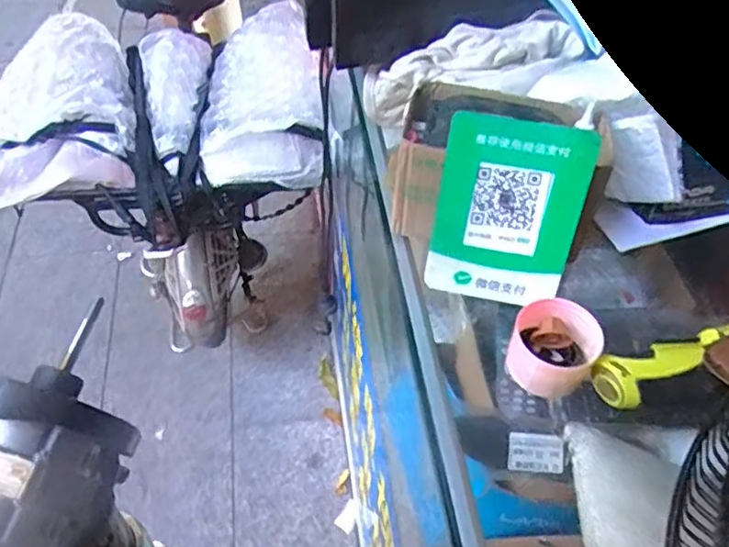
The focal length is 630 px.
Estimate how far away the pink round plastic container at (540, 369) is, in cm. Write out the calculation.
Endpoints: (555, 297), (555, 399)
True size ≈ 8.2 cm
Size in pixels = 399 - 297 = 102 px
Distance = focal length * true size / size in pixels = 630 * 8.2 / 102 = 50.6 cm
